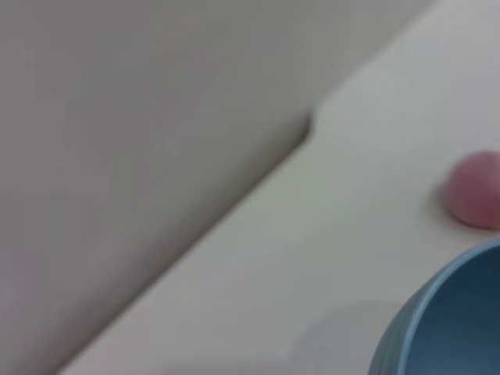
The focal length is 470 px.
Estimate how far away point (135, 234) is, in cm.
40.2
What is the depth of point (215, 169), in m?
0.447
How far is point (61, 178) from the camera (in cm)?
31.5
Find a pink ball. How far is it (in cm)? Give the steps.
Location: (473, 191)
Endpoints: (469, 155), (469, 226)
Span in the image = 226 - 155 = 71 px
Physical span ≈ 5.6 cm
Depth = focal length * physical span / span in the image = 470 * 5.6 / 71 = 37.1 cm
